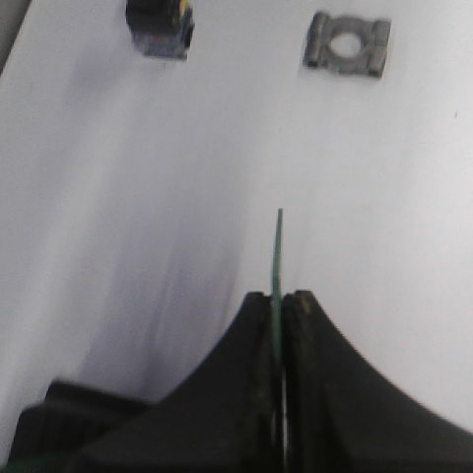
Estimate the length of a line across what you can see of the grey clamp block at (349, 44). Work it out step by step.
True span ≈ 5.2 cm
Edge pixels: (308, 39), (386, 49)
Span in pixels = sqrt((386 - 308)^2 + (49 - 39)^2) = 79 px
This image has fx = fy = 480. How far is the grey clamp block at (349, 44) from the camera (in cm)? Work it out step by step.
Distance from the camera = focal length * true span / span in pixels = 480 * 5.2 / 79 = 31.6 cm
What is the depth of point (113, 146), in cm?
32.2
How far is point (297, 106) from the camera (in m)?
0.324
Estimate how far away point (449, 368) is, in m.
0.272
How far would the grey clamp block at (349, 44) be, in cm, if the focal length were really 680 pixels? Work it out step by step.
Distance from the camera = focal length * true span / span in pixels = 680 * 5.2 / 79 = 44.8 cm
